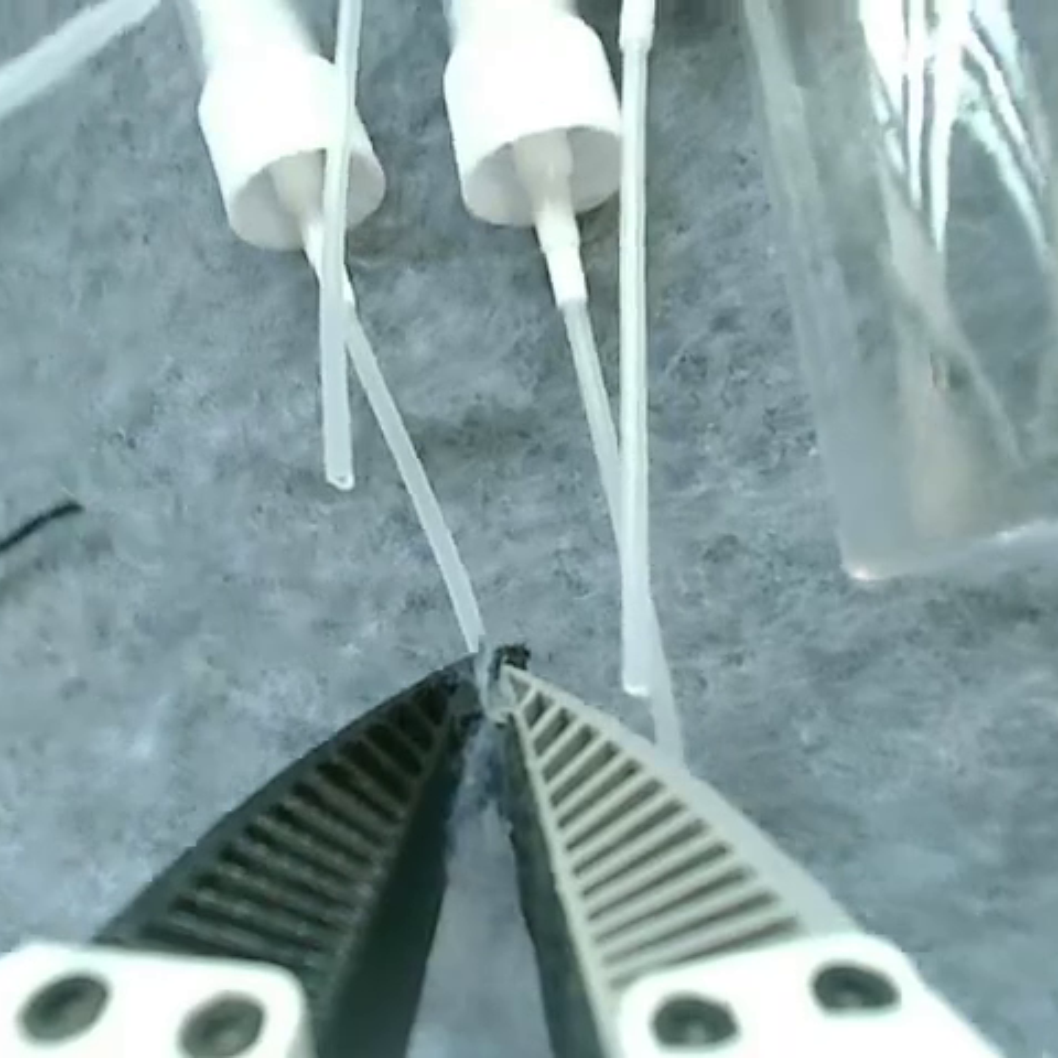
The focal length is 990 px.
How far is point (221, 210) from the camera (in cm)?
15.8
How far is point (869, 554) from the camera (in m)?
0.12
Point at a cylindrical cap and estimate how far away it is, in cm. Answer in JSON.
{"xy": [525, 76], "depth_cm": 12.3}
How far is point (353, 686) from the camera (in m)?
0.15
